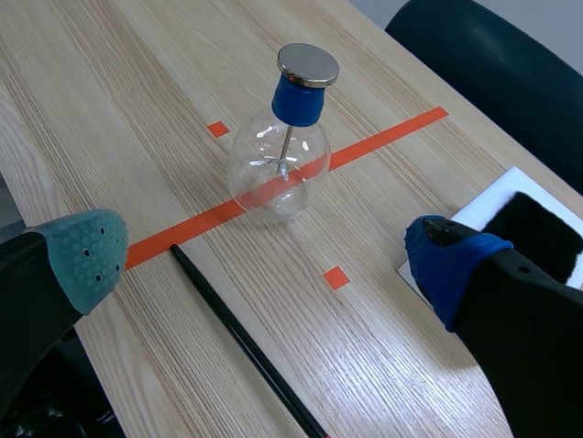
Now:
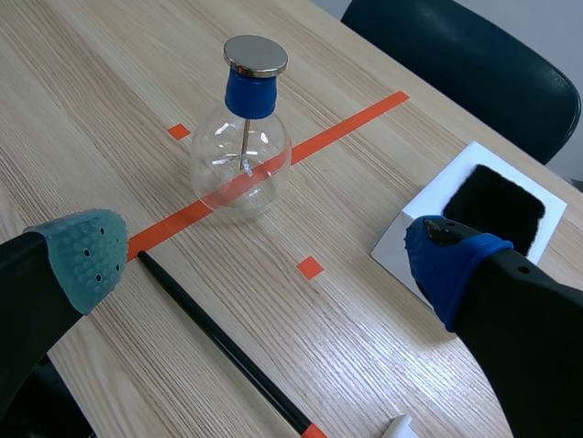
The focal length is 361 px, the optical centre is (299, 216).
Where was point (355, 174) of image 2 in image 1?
[388, 188]
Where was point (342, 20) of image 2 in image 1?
[386, 30]
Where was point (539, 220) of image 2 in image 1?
[577, 256]
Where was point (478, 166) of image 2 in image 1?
[517, 193]
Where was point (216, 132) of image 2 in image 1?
[258, 135]
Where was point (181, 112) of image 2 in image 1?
[222, 110]
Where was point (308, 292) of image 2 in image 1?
[332, 302]
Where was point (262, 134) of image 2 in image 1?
[304, 142]
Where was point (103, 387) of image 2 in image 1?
[127, 374]
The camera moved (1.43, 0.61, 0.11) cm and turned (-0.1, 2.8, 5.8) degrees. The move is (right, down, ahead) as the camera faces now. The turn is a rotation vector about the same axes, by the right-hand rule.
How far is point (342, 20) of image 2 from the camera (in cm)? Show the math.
Same point in image 1: (386, 30)
Lens distortion: small
Corrected for the turn = (386, 30) rotated by (0.1, -2.8, -5.8) degrees = (349, 24)
Parallax in x = 349 - 342 = 7 px, too small to triangulate
Estimated depth ≈ 67.0 cm
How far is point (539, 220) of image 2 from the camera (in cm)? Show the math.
Same point in image 1: (577, 256)
Lens distortion: too large to triangulate
Estimated depth ≈ 32.5 cm
